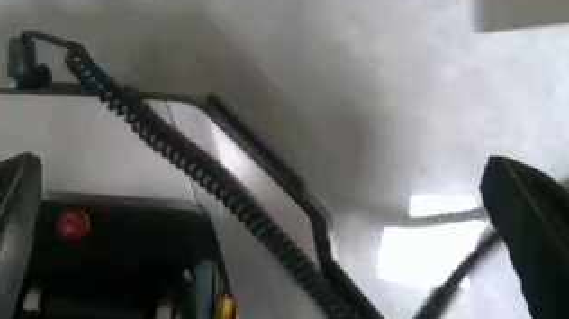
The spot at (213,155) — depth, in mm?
492 millimeters

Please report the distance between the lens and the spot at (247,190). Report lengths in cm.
50 centimeters

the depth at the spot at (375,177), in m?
0.77 meters

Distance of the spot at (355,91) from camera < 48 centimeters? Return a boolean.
false

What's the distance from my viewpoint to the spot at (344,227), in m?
0.79 meters

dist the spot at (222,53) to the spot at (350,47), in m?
0.16 meters

